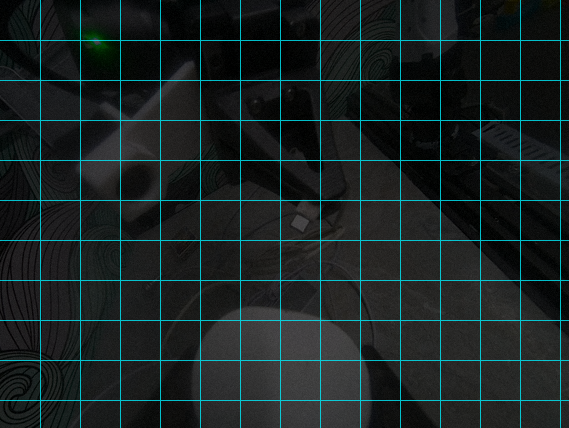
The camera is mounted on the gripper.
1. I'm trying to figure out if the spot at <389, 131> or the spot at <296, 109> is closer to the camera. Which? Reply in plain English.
The spot at <296, 109>, it seems.
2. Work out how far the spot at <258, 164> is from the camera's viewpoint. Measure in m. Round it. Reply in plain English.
0.13 m or so.
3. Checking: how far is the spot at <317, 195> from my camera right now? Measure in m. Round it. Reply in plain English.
The camera is 0.12 m from the spot at <317, 195>.
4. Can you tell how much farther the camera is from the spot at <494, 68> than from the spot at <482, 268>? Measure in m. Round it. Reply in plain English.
Depth difference is 0.19 m.
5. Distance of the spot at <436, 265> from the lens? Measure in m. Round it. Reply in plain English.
Depth: 0.31 m.
